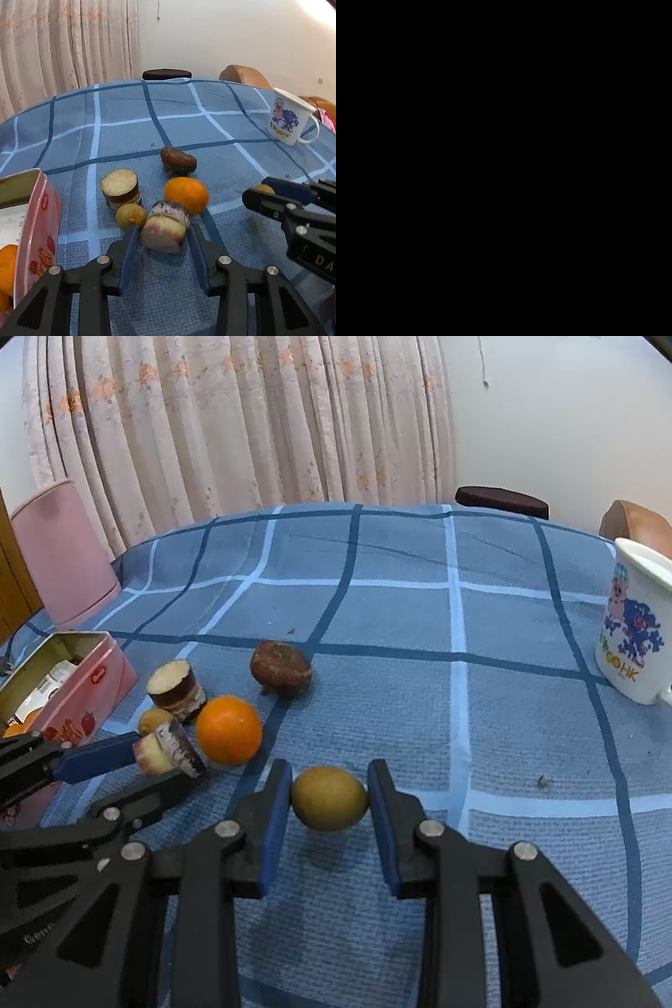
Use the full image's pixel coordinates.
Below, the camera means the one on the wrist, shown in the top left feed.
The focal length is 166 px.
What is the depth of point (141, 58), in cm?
190.6
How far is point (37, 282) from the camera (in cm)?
5.2
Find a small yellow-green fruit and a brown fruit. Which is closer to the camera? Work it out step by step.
Small yellow-green fruit: at (131, 216), depth ≈ 12.6 cm
Brown fruit: at (178, 161), depth ≈ 16.8 cm
Depths: 12.6 < 16.8
Closer to the camera: small yellow-green fruit
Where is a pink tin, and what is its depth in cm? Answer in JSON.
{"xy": [37, 216], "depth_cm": 10.5}
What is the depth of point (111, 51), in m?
1.384
